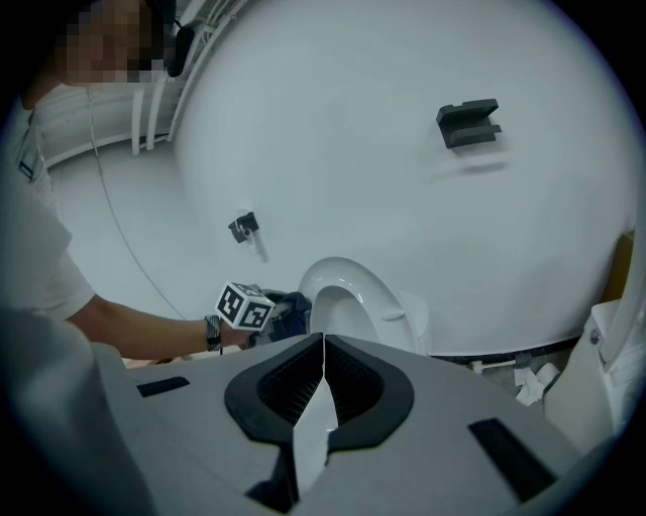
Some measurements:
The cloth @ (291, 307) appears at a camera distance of 0.372 m.
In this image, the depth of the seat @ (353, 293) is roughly 0.338 m.
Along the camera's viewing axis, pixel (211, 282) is 1.451 m out.
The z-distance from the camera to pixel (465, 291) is 0.455 m.
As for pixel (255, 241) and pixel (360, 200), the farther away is pixel (255, 241).
